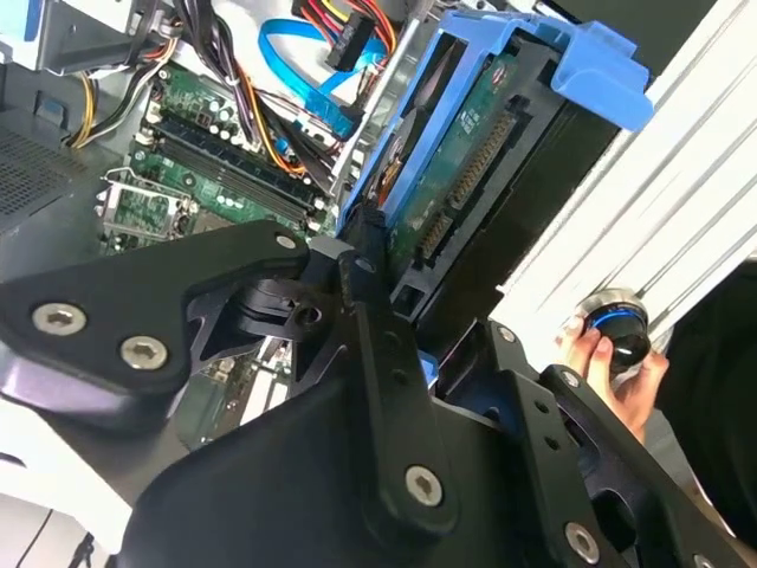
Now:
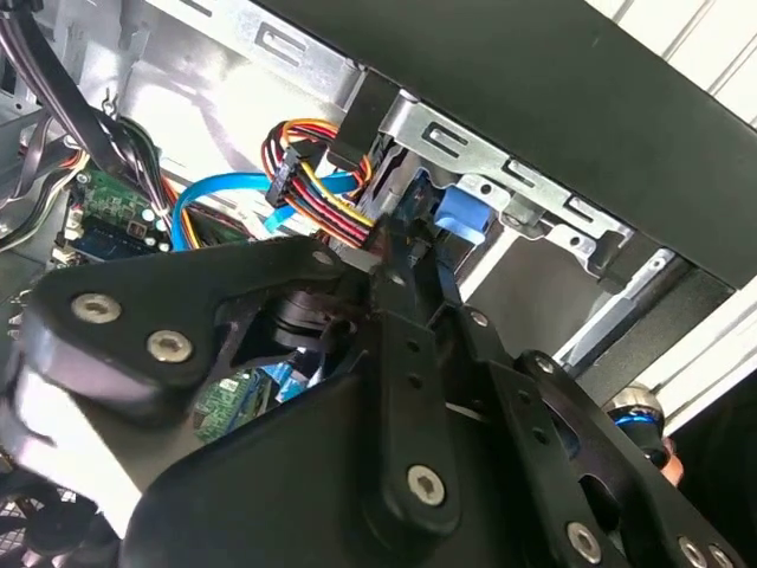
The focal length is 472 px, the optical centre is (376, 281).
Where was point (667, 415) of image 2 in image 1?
[652, 321]
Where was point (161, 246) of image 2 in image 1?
[222, 134]
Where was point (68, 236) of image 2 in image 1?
[150, 119]
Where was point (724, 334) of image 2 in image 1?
[698, 237]
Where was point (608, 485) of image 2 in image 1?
on the gripper
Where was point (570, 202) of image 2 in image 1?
[536, 8]
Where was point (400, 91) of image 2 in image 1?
out of view
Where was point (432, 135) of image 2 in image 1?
out of view
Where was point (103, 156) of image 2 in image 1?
[204, 13]
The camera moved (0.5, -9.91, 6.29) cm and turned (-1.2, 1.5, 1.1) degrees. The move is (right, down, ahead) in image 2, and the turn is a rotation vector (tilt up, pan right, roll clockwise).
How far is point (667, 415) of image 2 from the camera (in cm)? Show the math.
Same point in image 1: (652, 321)
Lens distortion: small
Without the rotation = (652, 321) rotated by (1.2, -1.5, -1.1) degrees = (636, 305)
Disparity in y = 305 - 415 = -110 px
Pixels from centre = 305 - 281 = 24 px
Depth = (focal length * move down - pixels from centre * move ahead) / disparity = (472 * (-9.91) - 24 * 6.29) / (-110) = (-4677.52 - 150.96) / (-110) = -4828.48 / (-110) = 43.9 cm
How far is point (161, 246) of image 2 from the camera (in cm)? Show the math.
Same point in image 1: (222, 134)
Lens distortion: small
Without the rotation = (222, 134) rotated by (1.2, -1.5, -1.1) degrees = (204, 125)
Disparity in y = 125 - 246 = -121 px
Pixels from centre = 125 - 281 = -156 px
Depth = (focal length * move down - pixels from centre * move ahead) / disparity = (472 * (-9.91) - (-156) * 6.29) / (-121) = (-4677.52 - (-981.24)) / (-121) = -3696.28 / (-121) = 30.5 cm
